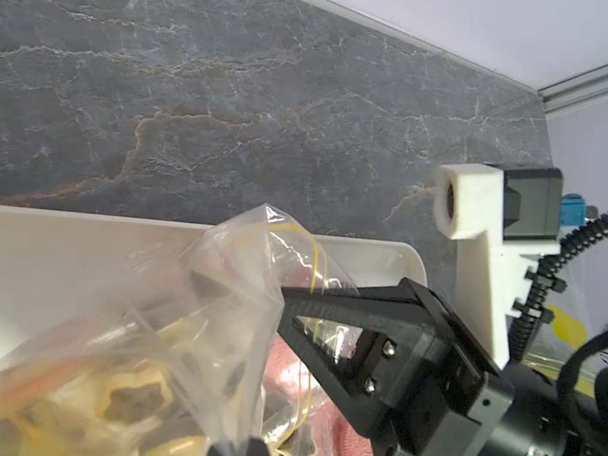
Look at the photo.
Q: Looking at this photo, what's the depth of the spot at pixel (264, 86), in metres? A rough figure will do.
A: about 0.36 m
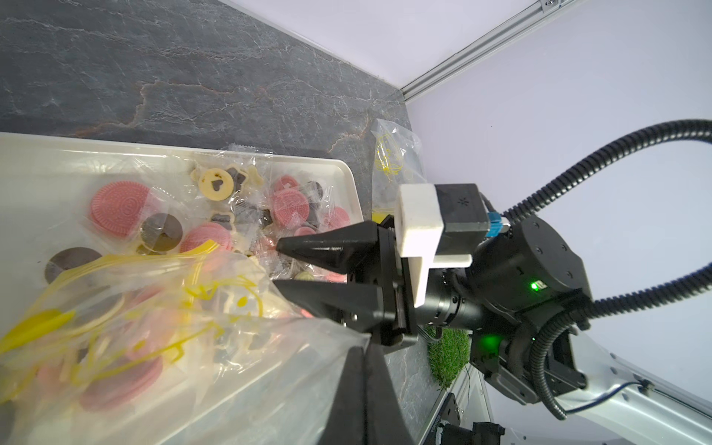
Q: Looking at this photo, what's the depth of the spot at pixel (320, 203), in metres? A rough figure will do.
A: about 0.34 m
